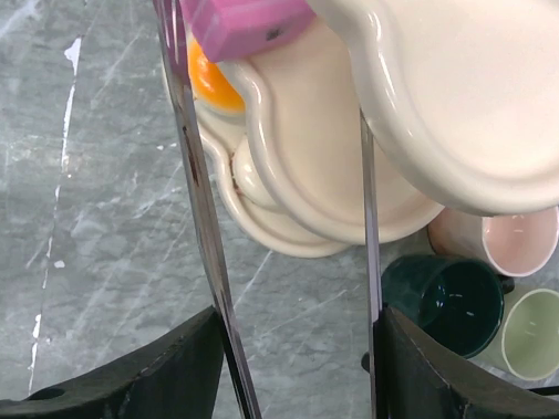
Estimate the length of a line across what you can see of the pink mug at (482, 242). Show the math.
Real size ≈ 11.3 cm
Opposite edges: (431, 243), (557, 241)
Size in the image = sqrt((557 - 431)^2 + (243 - 241)^2) = 126 px
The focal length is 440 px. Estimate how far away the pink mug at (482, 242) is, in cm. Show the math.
Distance = focal length * real size / size in the image = 440 * 11.3 / 126 = 39.5 cm
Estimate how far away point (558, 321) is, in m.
0.418
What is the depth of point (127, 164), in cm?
34.8
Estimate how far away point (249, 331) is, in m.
0.396
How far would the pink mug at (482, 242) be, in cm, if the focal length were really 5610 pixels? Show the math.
Distance = focal length * real size / size in the image = 5610 * 11.3 / 126 = 503.1 cm
